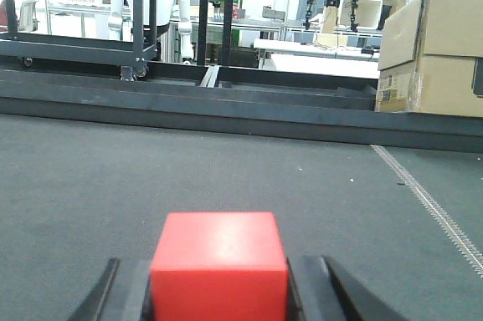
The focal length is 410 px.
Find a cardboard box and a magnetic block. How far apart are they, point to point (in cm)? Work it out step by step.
Cardboard box: at (437, 53), depth ≈ 85.1 cm
Magnetic block: at (219, 291), depth ≈ 10.4 cm
Offset across the image ≈ 52.8 cm
Depth offset = 85.1 − 10.4 = 74.7 cm
Distance = √(offset across the image² + depth offset²) = √(52.8² + 74.7²) = 91.5 cm
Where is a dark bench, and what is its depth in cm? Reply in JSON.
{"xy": [74, 178], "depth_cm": 69.9}
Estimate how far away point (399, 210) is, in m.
0.661
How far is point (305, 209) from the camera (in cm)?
64.8
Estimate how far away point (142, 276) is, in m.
0.101
